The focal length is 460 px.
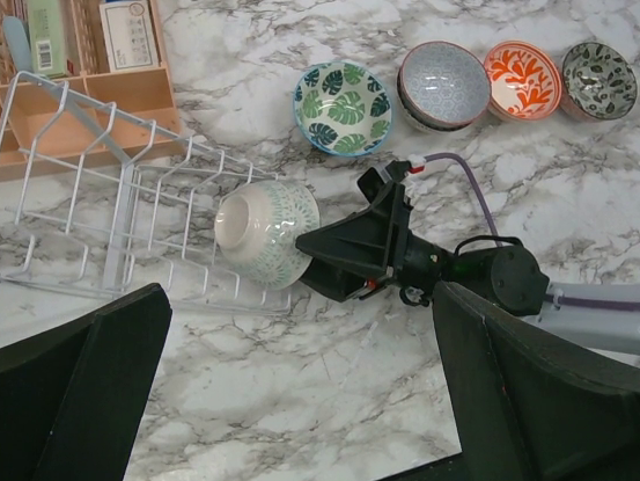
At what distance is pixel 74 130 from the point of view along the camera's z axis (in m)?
0.51

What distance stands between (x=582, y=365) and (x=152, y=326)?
0.11 m

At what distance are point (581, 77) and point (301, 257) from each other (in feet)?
1.71

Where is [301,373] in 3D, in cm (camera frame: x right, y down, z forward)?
(-2.2, 15.4, 52.6)

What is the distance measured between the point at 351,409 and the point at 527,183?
388 millimetres

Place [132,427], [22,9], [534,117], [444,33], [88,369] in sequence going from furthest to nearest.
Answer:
[444,33] → [534,117] → [22,9] → [132,427] → [88,369]

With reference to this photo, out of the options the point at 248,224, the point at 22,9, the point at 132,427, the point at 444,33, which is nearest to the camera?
the point at 132,427

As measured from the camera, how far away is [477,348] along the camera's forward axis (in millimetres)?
108

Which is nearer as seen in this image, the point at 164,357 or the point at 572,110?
the point at 164,357

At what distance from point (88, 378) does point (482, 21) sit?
2.407 ft

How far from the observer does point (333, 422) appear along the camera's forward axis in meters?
0.52

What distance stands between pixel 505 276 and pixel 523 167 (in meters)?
0.30

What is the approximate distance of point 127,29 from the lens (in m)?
0.52

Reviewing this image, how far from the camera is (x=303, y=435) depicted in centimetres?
51.4

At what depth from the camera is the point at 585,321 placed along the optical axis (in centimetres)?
38.0

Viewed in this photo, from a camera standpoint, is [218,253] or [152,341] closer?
[152,341]

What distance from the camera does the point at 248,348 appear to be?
52.1 centimetres

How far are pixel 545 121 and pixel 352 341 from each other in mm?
430

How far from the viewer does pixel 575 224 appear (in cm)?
63.1

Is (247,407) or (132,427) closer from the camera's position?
(132,427)

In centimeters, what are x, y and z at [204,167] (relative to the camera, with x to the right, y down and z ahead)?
(-14.1, -8.9, 55.3)

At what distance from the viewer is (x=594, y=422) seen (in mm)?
61

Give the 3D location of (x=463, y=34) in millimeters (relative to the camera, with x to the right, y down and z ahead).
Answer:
(211, -303, 659)
